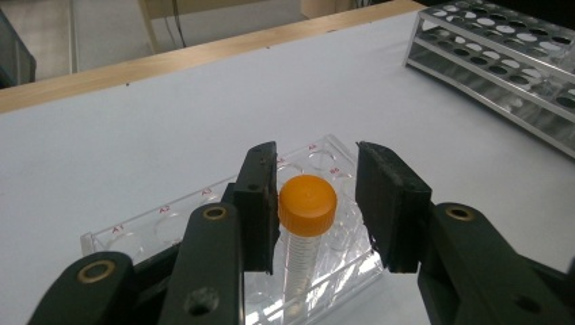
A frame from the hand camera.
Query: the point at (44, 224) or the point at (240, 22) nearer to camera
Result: the point at (44, 224)
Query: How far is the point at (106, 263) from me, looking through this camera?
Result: approx. 2.3 in
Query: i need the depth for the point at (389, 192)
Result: approx. 3.2 in
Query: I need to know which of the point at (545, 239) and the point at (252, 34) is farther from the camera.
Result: the point at (252, 34)
